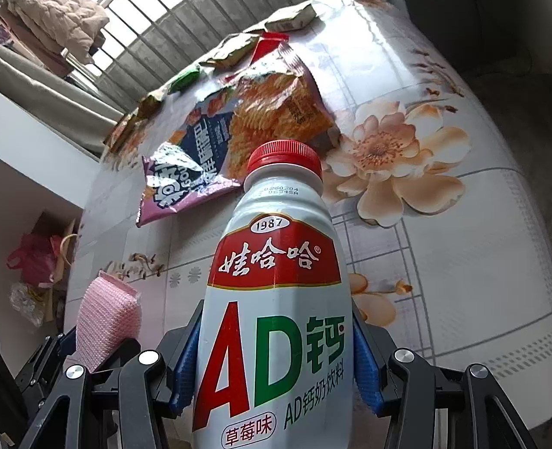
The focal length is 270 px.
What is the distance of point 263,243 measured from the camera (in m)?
0.089

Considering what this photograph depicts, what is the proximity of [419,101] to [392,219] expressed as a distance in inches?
4.25

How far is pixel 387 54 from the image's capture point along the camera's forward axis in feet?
0.703

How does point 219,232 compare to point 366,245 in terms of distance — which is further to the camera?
point 219,232

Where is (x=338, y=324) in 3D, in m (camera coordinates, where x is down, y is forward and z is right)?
(0.033, 0.083, 0.021)

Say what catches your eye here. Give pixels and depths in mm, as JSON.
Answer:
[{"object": "white AD milk-drink bottle", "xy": [272, 324], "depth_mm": 74}]

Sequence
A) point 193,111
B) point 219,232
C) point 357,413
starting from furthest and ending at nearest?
point 193,111 > point 219,232 > point 357,413

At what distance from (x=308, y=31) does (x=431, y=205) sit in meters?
0.331

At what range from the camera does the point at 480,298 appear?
10.1 centimetres

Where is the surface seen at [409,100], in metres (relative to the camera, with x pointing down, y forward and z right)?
(-0.100, 0.175, 0.105)

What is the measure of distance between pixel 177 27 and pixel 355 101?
2.102 metres

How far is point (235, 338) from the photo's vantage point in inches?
2.91

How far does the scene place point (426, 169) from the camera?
0.146m

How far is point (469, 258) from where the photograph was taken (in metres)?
0.112

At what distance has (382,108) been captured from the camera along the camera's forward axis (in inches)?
7.25

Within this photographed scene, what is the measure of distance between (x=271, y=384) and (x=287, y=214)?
5.8 centimetres

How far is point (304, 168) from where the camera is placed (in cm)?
11.8
